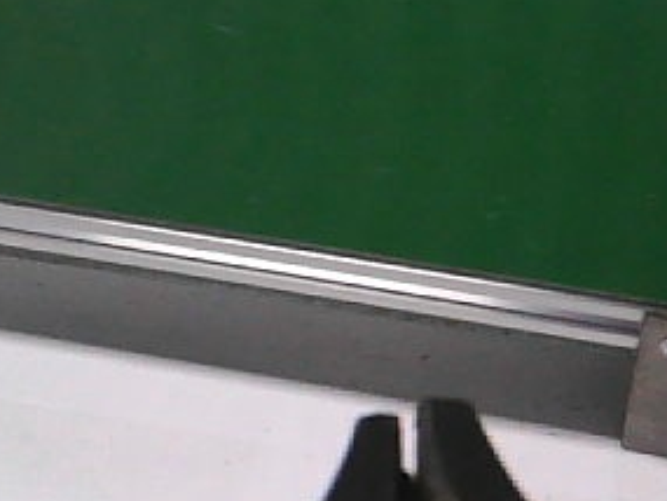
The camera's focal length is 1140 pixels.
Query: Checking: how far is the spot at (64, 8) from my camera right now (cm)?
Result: About 36.6 cm.
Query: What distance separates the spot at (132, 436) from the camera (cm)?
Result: About 36.1 cm.
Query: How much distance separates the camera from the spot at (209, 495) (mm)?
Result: About 347 mm.
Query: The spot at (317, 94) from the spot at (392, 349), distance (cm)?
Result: About 7.8 cm.
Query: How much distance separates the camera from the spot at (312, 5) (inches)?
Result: About 14.0 in.
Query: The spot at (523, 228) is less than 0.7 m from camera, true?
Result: Yes.
